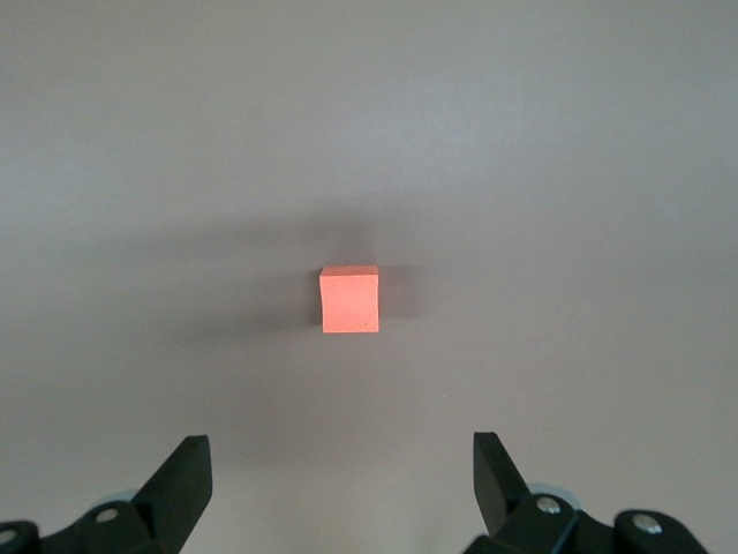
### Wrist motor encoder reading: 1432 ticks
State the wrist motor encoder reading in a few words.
1432 ticks

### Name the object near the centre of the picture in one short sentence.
It is a small orange-red block.

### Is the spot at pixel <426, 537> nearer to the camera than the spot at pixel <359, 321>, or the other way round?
The spot at pixel <359, 321>.

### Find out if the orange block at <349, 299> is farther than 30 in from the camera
No.

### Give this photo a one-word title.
Cube

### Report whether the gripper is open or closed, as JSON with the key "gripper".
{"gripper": "open"}

